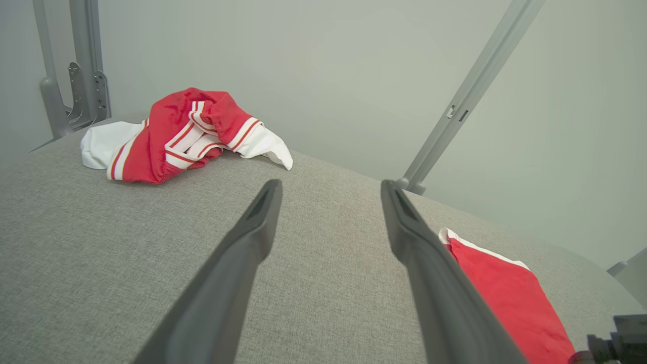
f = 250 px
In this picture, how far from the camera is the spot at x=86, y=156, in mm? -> 248
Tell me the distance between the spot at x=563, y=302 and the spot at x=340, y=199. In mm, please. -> 384
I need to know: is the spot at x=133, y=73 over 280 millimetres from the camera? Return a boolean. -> true
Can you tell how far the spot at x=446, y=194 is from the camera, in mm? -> 781
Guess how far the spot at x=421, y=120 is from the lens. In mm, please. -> 659
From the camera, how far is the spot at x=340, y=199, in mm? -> 352
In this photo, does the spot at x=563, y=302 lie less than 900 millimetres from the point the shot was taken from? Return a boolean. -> true
